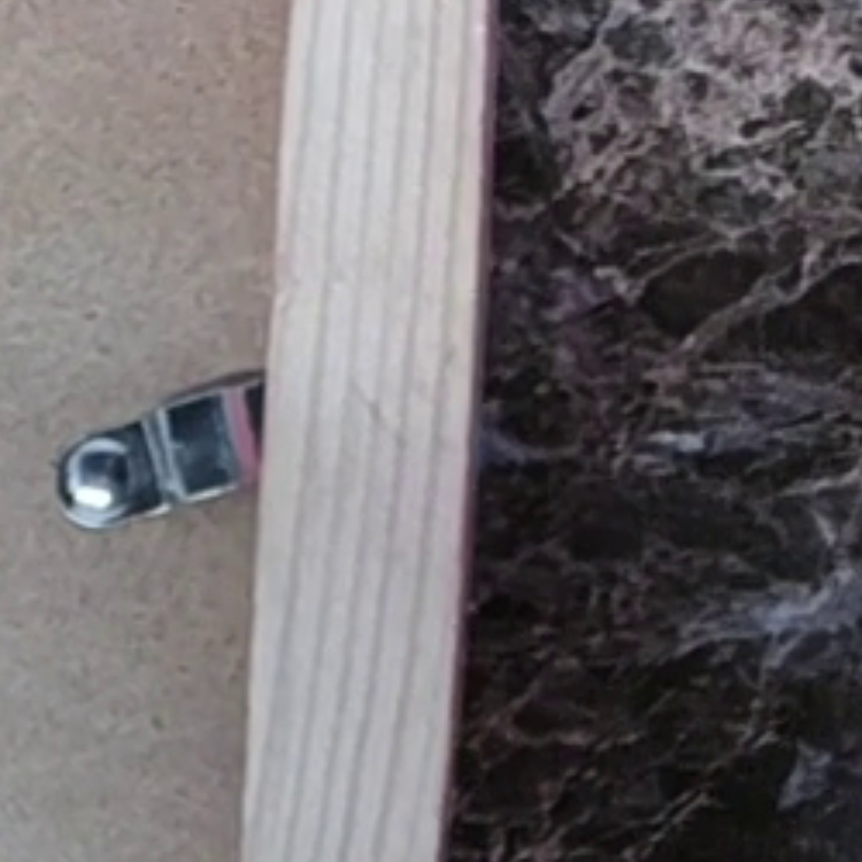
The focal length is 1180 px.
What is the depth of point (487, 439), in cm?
10.3
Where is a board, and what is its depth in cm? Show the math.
Position in the image: (384, 122)
Endpoints: (256, 562), (463, 574)
Apparent size = sqrt((463 - 256)**2 + (574 - 562)**2) = 207 px
Real size ~ 1.5 cm
Depth = focal length * real size / apparent size = 1180 * 1.5 / 207 = 8.6 cm
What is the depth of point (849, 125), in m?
0.10
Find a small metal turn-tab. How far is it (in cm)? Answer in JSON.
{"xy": [191, 449], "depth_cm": 9.4}
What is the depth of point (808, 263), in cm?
9.7
